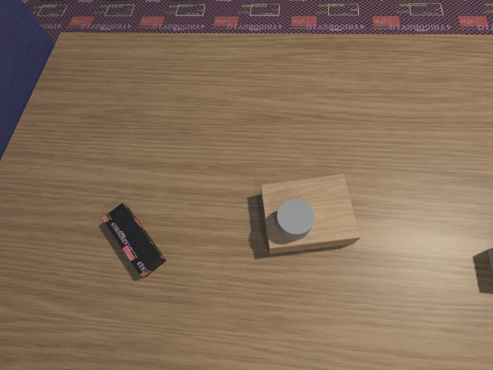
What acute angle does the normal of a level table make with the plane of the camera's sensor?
about 66°
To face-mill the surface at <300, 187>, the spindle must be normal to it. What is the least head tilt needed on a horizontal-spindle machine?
about 90°
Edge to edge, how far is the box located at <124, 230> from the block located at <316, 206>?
about 13.1 centimeters
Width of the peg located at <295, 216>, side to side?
about 4.1 centimeters
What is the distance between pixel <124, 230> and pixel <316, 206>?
about 24.3 centimeters
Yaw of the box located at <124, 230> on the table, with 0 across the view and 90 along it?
about 50°
